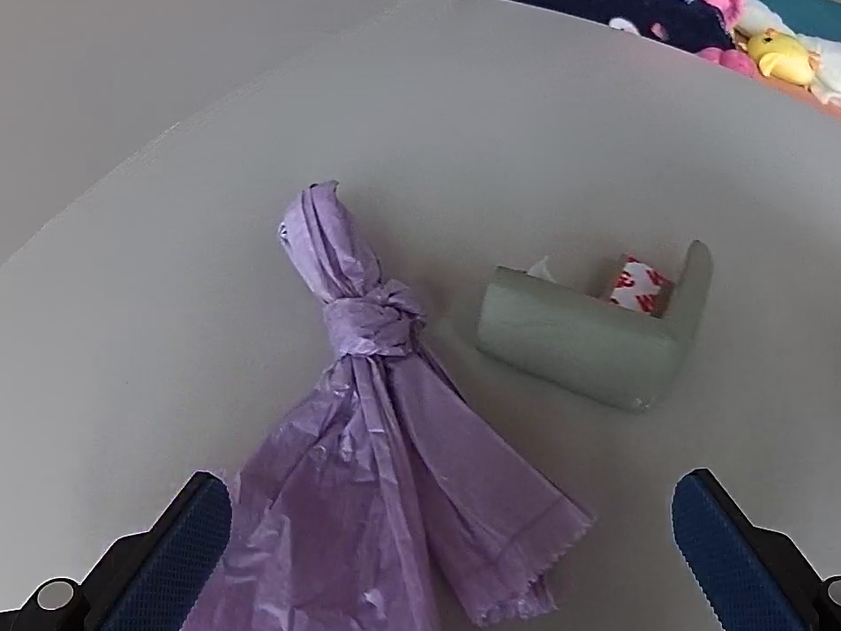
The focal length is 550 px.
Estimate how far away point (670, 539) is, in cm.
13.4
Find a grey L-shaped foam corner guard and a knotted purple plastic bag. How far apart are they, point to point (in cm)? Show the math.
Grey L-shaped foam corner guard: pixel (617, 356), depth ≈ 13.7 cm
Knotted purple plastic bag: pixel (381, 476), depth ≈ 12.8 cm
Difference in the image plane ≈ 6.6 cm
Depth difference = 13.7 − 12.8 = 0.9 cm
Total distance = √(difference in the image plane² + depth difference²) = √(6.6² + 0.9²) = 6.7 cm
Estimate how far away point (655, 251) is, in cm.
20.8
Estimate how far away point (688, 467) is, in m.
0.15
